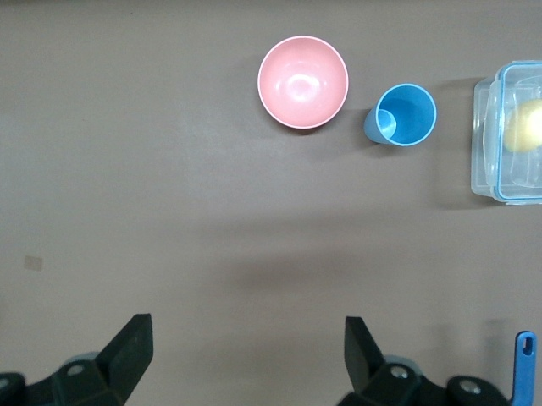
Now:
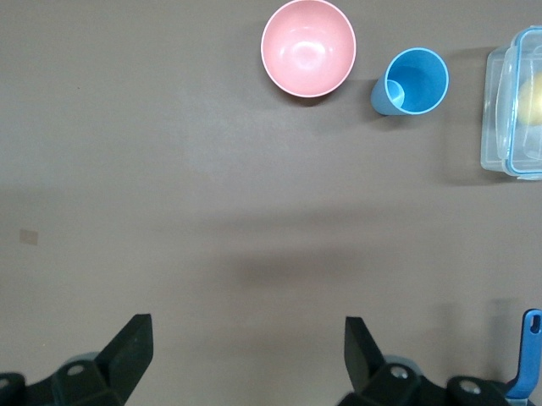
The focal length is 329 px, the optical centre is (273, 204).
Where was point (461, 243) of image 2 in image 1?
[454, 265]
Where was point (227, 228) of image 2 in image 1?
[226, 253]
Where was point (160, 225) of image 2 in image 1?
[161, 250]
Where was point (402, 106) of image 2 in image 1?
[394, 138]
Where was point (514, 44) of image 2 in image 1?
[498, 78]
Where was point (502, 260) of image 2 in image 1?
[495, 282]
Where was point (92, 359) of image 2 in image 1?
on the gripper
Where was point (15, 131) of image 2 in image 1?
[22, 161]
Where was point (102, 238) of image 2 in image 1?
[104, 264]
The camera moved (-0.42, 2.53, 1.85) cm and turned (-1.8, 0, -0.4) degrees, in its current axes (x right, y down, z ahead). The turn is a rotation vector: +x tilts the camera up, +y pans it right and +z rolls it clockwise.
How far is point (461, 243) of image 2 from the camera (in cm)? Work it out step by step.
Match in image 1: (454, 265)
Lens distortion: small
With the camera's turn undone = (454, 265) rotated by (1.8, 0, 0.4) degrees = (453, 256)
Parallax in y = 256 − 243 = 13 px
Pixels from centre = 256 − 204 = 52 px
Depth = (focal length × move down − pixels from centre × move ahead) ÷ parallax = (329 × 2.53 − 52 × 1.85) ÷ 13 = (832.37 − 96.2) ÷ 13 = 736.17 ÷ 13 = 56.6 cm
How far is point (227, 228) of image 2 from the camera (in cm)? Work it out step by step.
Match in image 1: (226, 253)
Lens distortion: small
With the camera's turn undone = (226, 253) rotated by (1.8, 0, 0.4) degrees = (226, 242)
Parallax in y = 242 − 228 = 14 px
Pixels from centre = 242 − 204 = 38 px
Depth = (focal length × move down − pixels from centre × move ahead) ÷ parallax = (329 × 2.53 − 38 × 1.85) ÷ 14 = (832.37 − 70.3) ÷ 14 = 762.07 ÷ 14 = 54.4 cm
